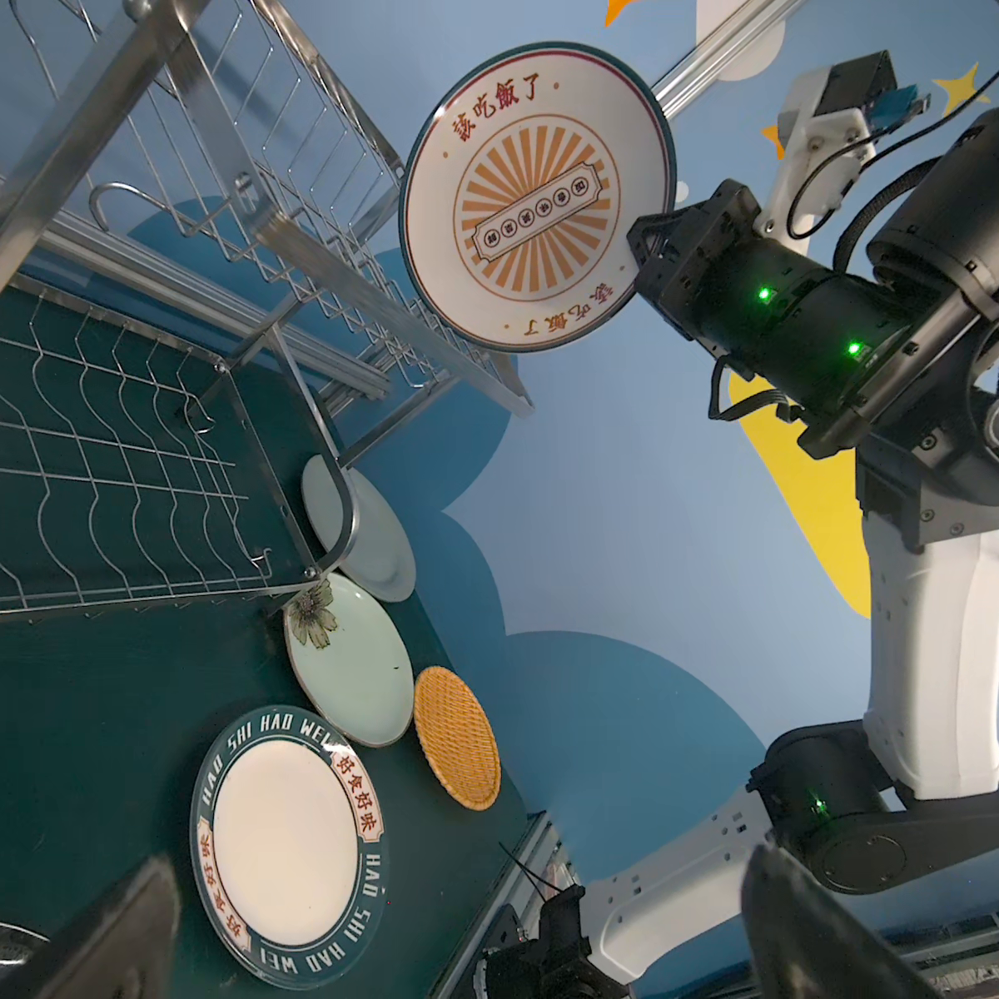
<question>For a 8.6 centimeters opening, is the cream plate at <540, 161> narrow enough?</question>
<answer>No</answer>
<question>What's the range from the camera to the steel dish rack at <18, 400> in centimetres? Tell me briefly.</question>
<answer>Maybe 43.0 centimeters.</answer>
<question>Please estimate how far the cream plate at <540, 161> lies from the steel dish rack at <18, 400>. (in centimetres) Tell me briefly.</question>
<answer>approx 42.9 centimeters</answer>
